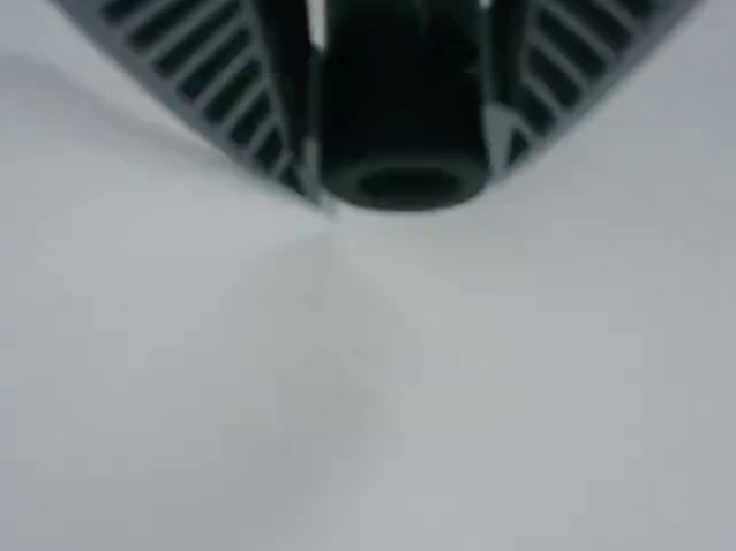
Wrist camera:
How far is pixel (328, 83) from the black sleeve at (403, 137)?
Straight line: 0.017 m.
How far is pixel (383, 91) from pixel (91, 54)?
Straight line: 0.089 m.
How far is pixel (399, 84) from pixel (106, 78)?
Straight line: 0.089 m.
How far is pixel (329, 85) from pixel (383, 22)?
Straight line: 0.013 m.
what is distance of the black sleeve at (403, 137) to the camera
It's about 0.083 m away.
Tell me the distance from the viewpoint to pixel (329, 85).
Roughly 0.088 m.
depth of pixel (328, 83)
Maybe 0.088 m.
